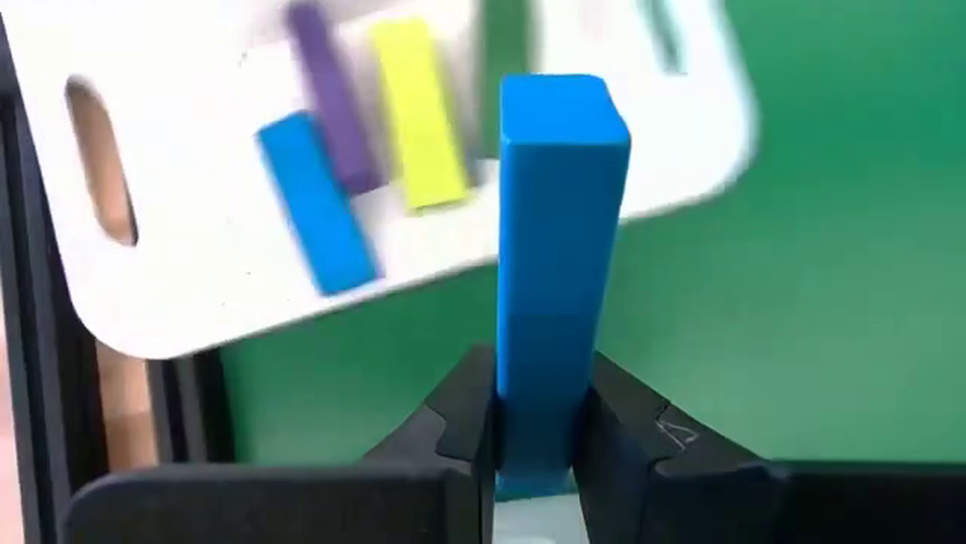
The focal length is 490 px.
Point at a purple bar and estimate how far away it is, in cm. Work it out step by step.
Position in the image: (334, 97)
Opposite edges: (312, 102), (354, 89)
Span in the image = √((354 - 312)² + (102 - 89)²) = 44 px
Real span ≈ 1.9 cm
Distance from the camera = focal length · real span / span in the image = 490 · 1.9 / 44 = 21.2 cm
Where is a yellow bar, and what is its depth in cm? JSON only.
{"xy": [418, 112], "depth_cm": 20.7}
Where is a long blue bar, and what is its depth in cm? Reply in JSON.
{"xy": [562, 244], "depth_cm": 6.1}
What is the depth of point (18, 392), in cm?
21.4
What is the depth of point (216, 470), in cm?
3.5
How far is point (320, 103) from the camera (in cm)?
20.9
